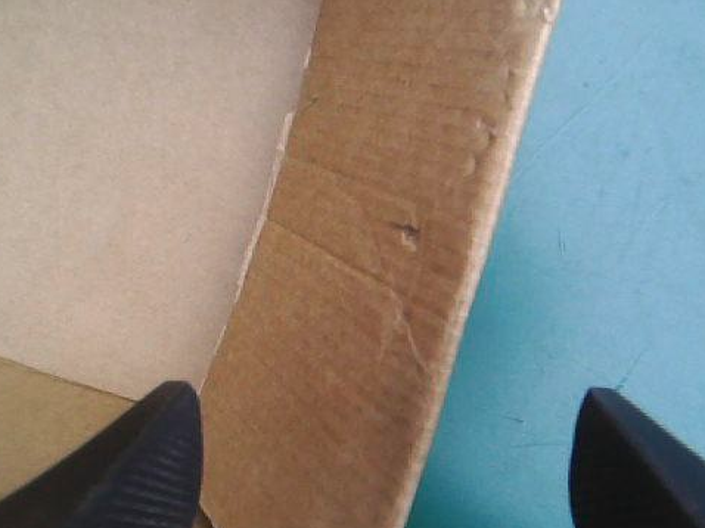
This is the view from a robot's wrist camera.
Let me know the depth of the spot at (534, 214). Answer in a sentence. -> From the lens, the spot at (534, 214) is about 0.249 metres away.
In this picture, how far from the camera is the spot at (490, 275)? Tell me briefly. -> The spot at (490, 275) is at a depth of 0.252 metres.
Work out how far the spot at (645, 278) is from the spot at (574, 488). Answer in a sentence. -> The vector from the spot at (645, 278) to the spot at (574, 488) has a length of 0.146 metres.
